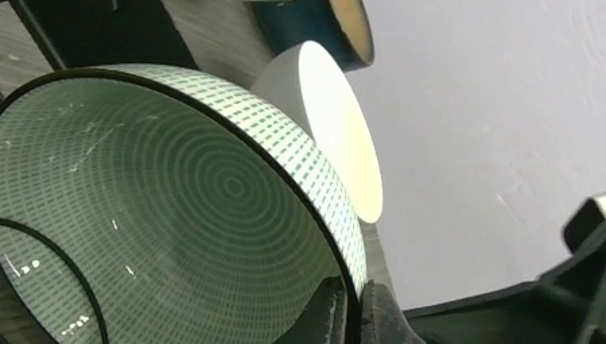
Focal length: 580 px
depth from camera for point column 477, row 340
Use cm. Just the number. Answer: 20.1
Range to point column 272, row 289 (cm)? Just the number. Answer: 16.9
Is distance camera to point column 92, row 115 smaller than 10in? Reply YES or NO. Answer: YES
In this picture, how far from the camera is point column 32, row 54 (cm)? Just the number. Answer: 24.3
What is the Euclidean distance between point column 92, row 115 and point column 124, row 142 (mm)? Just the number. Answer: 11
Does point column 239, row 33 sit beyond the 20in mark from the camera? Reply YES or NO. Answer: NO
